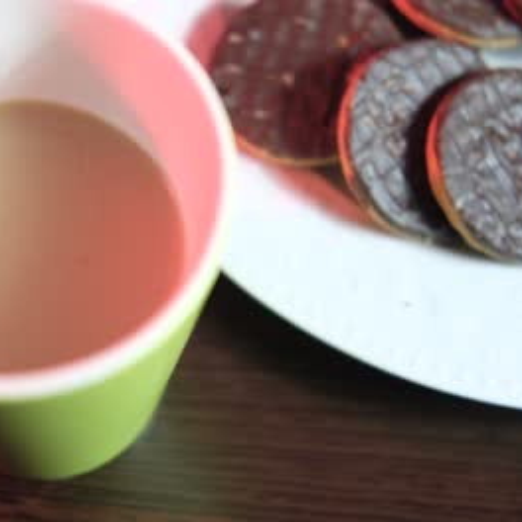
Give the depth of the red-edged biscuit at (398, 133) relative to the camera. (Unit: millimetres)

approx. 366 mm

How long does the red-edged biscuit at (398, 133) measure from end to end, in millimetres?

approx. 50 mm

